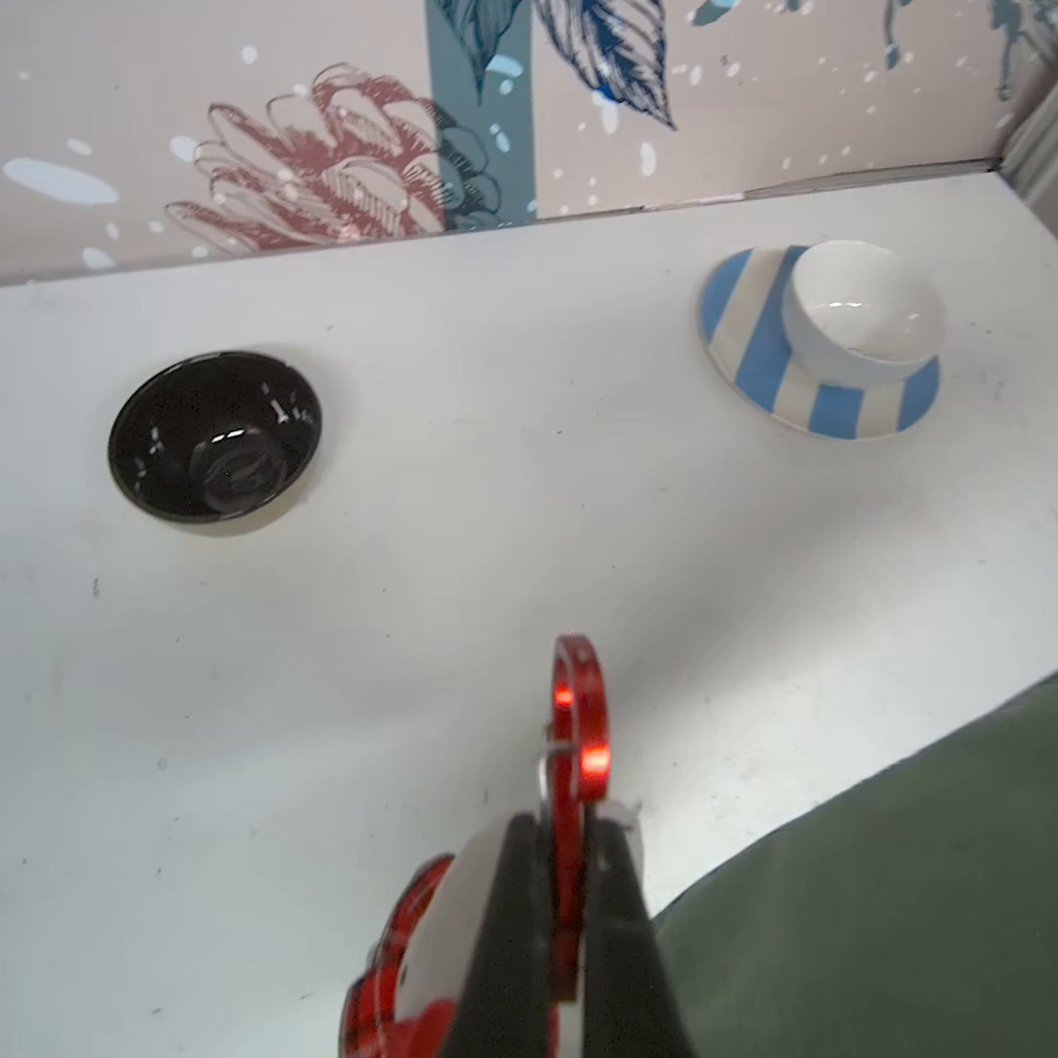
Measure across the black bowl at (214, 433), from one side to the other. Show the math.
Actual size ≈ 9.8 cm
Edge pixels: (200, 356), (230, 520)
Size in pixels = √((230 - 200)² + (520 - 356)²) = 167 px
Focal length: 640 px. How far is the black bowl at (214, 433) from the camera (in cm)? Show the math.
Distance = focal length · actual size / size in pixels = 640 · 9.8 / 167 = 37.6 cm
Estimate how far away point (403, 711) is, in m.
0.36
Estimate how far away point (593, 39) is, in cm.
53.2
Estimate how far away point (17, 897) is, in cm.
30.3
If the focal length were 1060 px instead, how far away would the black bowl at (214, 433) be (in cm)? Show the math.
Distance = focal length · actual size / size in pixels = 1060 · 9.8 / 167 = 62.2 cm
